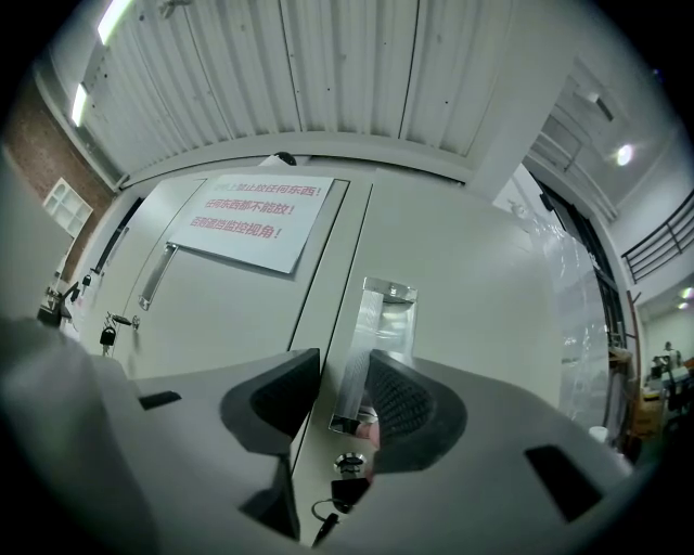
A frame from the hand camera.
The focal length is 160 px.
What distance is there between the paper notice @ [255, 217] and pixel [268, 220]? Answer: approx 2.1 cm
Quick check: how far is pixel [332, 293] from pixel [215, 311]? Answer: ~11.8 cm
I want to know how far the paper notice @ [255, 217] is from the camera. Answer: Roughly 18.2 cm from the viewpoint.
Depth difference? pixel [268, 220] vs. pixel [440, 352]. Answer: Around 6.7 cm deeper.
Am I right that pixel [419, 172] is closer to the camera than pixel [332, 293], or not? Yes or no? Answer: no
